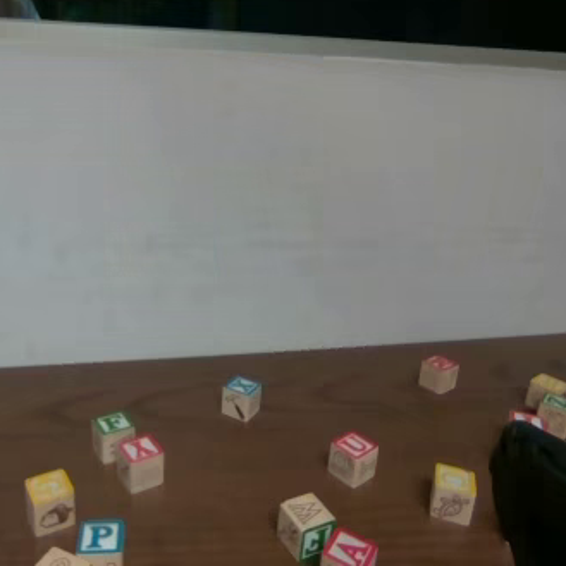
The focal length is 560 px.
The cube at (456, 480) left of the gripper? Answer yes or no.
no

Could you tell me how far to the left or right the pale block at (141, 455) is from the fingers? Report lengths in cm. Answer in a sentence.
Lining my fingers up with the pale block at (141, 455) takes a sideways move of 6.2 centimetres to the left.

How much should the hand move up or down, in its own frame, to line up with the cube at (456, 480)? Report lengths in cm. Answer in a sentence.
In the tool frame, the vertical correction needed to align with the cube at (456, 480) is 28.2 centimetres down.

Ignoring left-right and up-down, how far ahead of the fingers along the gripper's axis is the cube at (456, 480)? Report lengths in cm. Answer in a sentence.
Along the tool axis, the cube at (456, 480) sits beyond the tool tip by 24.8 centimetres.

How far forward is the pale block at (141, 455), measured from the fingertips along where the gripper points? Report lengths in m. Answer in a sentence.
In the gripper's forward direction, the gap from the tips to the pale block at (141, 455) measures 0.267 metres.

